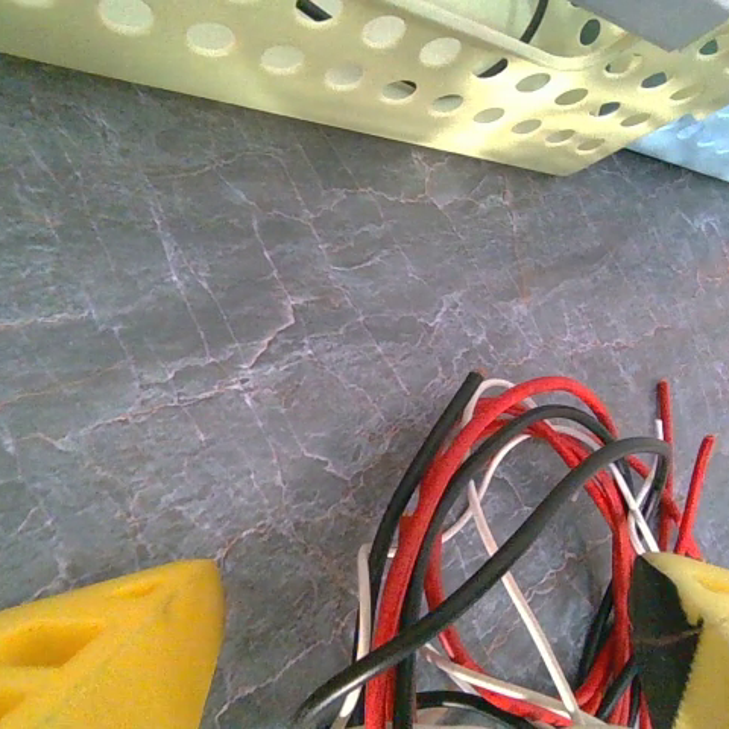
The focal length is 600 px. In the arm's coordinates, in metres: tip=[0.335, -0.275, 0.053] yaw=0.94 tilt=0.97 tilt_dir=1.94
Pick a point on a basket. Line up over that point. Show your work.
Basket: at (398, 69)
Going straight down, the gripper lands at: (311, 581)
Gap right in the picture: about -0.004 m
Gap up in the picture: about 0.101 m
Picture right, in the arm's axes = (cos(yaw), sin(yaw)) = (cos(0.94), sin(0.94)) = (0.590, 0.808)
Picture up, in the arm's axes = (-sin(yaw), cos(yaw)) = (-0.808, 0.590)
Move = gap right * picture right + gap up * picture up = -0.004 * (0.590, 0.808) + 0.101 * (-0.808, 0.590) = (-0.084, 0.056) m
New position = tip + move = (0.335, -0.275) + (-0.084, 0.056) = (0.251, -0.219) m
Length of the move = sqrt((-0.084)^2 + 0.056^2) = 0.101 m
Already lined up (within 0.02 m)? 0.101 >= 0.02, so no
